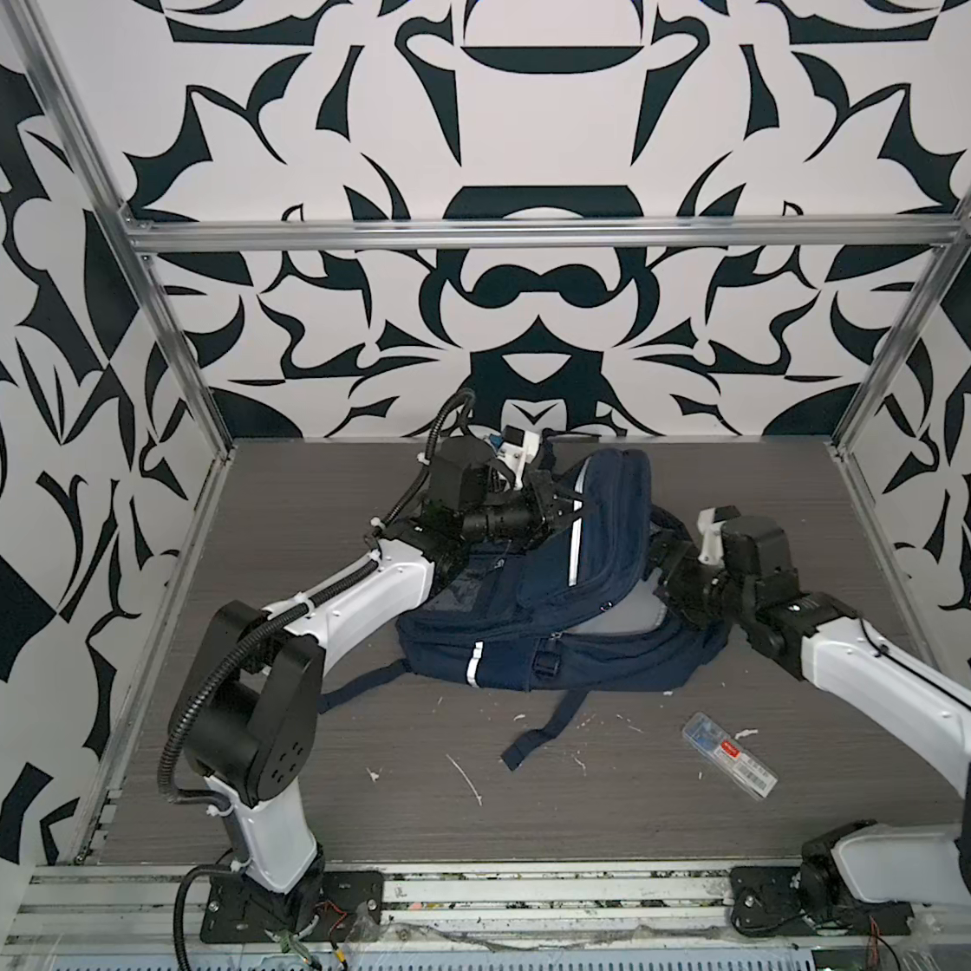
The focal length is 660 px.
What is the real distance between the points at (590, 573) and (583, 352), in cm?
50.9
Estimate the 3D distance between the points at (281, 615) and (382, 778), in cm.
43.2
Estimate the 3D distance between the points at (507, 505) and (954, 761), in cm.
46.4
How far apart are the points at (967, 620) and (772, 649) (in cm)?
52.5
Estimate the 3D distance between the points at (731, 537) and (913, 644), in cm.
50.4
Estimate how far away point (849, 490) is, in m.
1.213
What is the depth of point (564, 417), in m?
1.256
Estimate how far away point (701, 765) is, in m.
0.859
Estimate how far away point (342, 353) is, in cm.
114.8
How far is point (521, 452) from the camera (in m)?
0.810
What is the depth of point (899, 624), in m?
1.010
